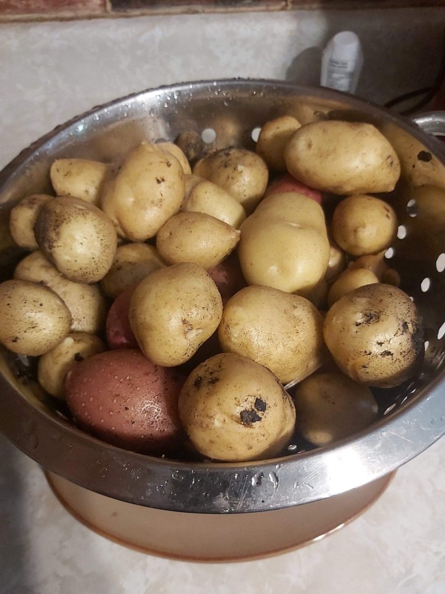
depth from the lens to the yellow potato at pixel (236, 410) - 41 cm
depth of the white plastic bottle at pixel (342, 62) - 67 cm
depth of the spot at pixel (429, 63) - 73 cm
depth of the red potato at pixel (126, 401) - 45 cm
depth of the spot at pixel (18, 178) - 53 cm
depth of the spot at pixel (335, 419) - 46 cm
